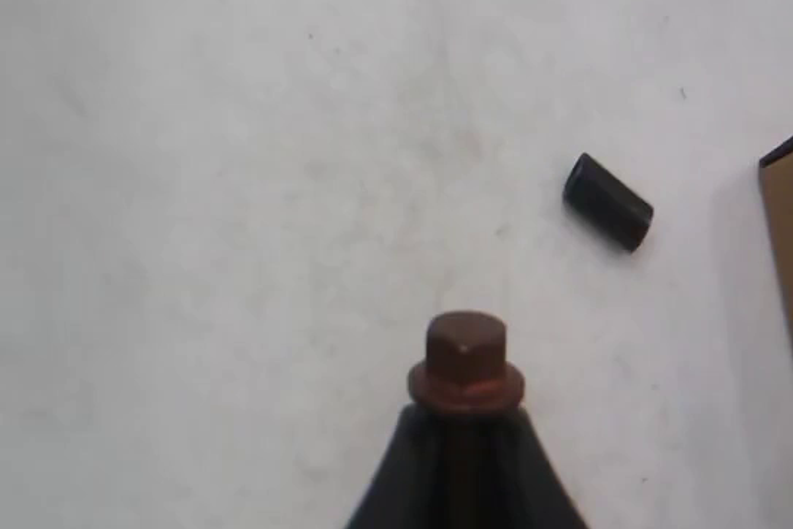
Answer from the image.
Query: Edge to edge, how wide is the sleeve located at (608, 202)? Give it in inches.
Result: 0.8 inches
Query: length the sleeve located at (608, 202) please
Give it in inches.
Result: 1.4 inches
Query: How far from the camera would you say the sleeve located at (608, 202) is? Give it in inches.
Result: 10.2 inches
Query: Guess how far the copper-coloured bolt located at (463, 358) is from the lens. Give it in inches.
Result: 4.0 inches
